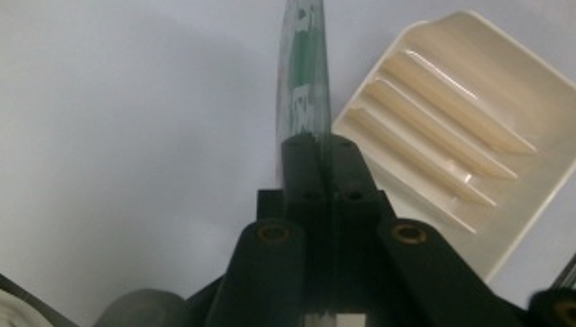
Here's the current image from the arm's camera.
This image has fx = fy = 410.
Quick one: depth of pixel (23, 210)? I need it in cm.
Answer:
37.1 cm, roughly.
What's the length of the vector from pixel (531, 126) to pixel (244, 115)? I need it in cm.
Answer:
My estimate is 23.5 cm.
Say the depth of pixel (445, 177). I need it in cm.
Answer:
The depth is 35.2 cm.
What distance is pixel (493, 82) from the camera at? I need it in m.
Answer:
Roughly 0.336 m.
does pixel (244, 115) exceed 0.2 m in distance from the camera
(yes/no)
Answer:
yes
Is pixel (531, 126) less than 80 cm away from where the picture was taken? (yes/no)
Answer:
yes
